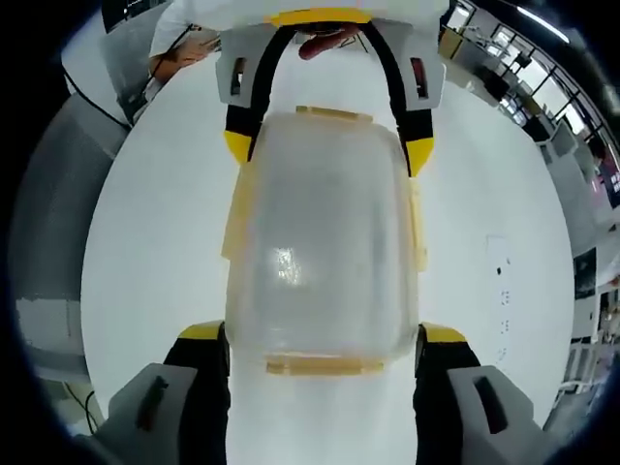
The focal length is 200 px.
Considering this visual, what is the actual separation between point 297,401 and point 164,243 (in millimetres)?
202

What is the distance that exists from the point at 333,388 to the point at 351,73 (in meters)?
0.466

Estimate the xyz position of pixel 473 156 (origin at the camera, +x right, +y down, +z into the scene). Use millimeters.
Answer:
(269, -138, 260)

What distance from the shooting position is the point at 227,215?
18.5 centimetres

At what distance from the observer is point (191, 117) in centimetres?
22.3

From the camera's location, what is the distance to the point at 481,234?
0.212m

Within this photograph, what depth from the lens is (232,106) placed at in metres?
0.102

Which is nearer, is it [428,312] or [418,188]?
[428,312]

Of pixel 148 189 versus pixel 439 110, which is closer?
pixel 148 189

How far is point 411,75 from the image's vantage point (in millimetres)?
73

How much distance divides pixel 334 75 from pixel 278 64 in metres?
0.112

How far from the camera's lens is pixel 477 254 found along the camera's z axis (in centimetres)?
20.3

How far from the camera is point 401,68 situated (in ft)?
0.231

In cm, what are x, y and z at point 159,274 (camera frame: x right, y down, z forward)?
(-16.0, 3.9, 16.0)

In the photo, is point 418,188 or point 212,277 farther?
point 418,188

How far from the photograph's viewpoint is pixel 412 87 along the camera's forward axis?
0.079 meters

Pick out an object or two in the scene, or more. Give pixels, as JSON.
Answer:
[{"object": "clear plastic container", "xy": [320, 242]}]

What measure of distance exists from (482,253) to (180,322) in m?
0.355
